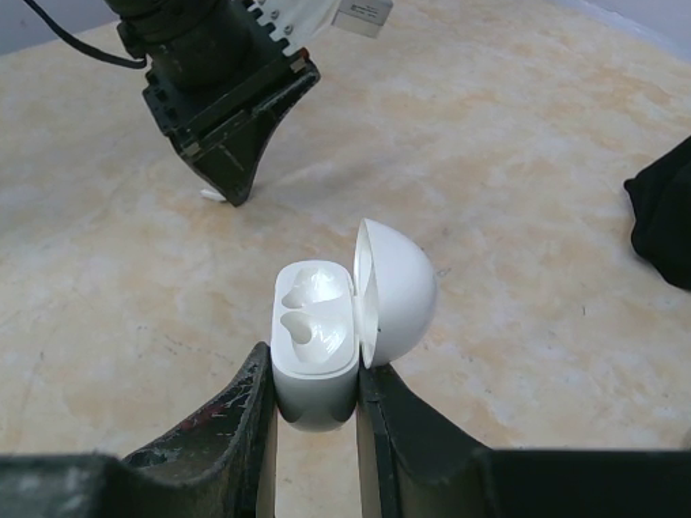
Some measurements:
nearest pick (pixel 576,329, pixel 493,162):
pixel 576,329
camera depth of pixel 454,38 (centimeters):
57.7
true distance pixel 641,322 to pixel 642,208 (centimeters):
8.7
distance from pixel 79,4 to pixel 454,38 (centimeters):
43.9
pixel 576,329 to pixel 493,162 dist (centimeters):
16.5
